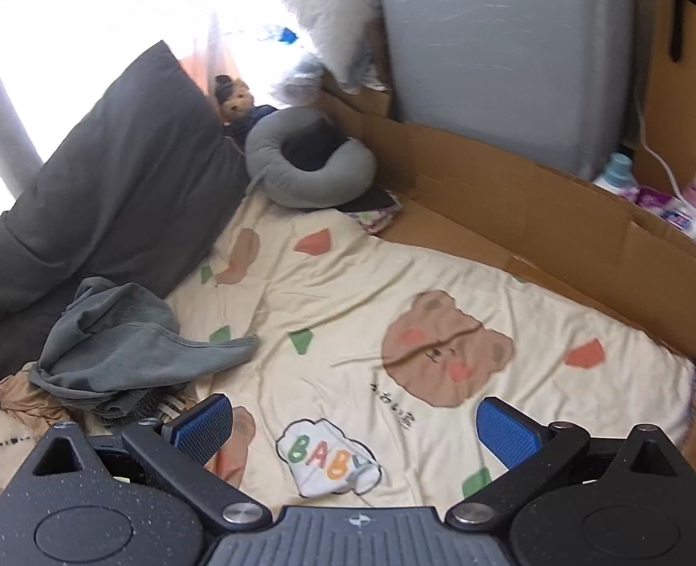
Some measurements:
Q: How far do you reckon the spot at pixel (114,379) is from the crumpled grey-blue garment at (124,345) (inches)? Leave out the unit.
A: 3.0
Q: Okay, the spot at pixel (69,182) versus the spot at pixel (394,197): which one's closer to the camera?
A: spot at pixel (69,182)
Q: The spot at pixel (556,190) vs the spot at pixel (506,182), which is nearer the lens?
A: spot at pixel (556,190)
Q: Do you see a grey neck pillow anywhere?
A: yep
Q: Find the cream bear-print blanket. Give the pixel, then the depth in inches.
A: (366,318), 27.0 inches
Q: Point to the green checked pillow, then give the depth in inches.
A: not visible
